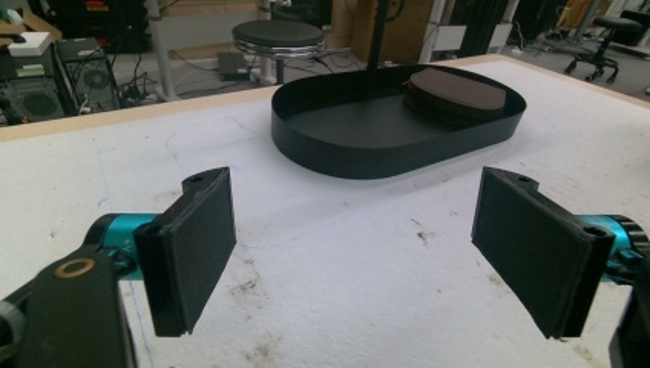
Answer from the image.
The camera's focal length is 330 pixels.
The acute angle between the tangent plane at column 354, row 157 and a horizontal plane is 88°.
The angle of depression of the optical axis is 37°.
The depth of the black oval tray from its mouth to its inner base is 29 mm.
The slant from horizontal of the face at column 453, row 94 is 3°.
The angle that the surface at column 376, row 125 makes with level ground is 1°.
